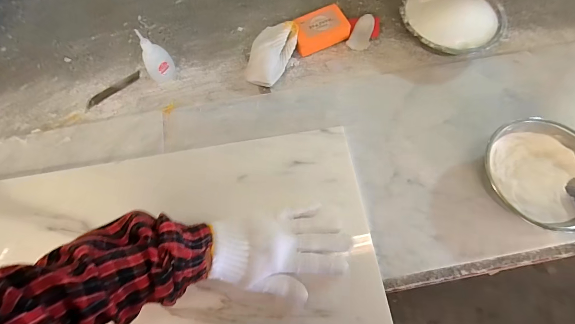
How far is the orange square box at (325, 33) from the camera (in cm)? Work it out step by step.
Endpoints: (296, 48), (350, 26)
Actual size ≈ 10.2 cm
Size in pixels = √((350 − 296)² + (48 − 26)²) = 58 px
Focal length ≈ 290 px
Distance from the camera = focal length × actual size / size in pixels = 290 × 10.2 / 58 = 51.0 cm
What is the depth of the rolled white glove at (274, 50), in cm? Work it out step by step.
Endpoints: (286, 21), (256, 84)
Actual size ≈ 11.7 cm
Size in pixels = √((286 − 256)² + (84 − 21)²) = 70 px
Distance from the camera = focal length × actual size / size in pixels = 290 × 11.7 / 70 = 48.5 cm
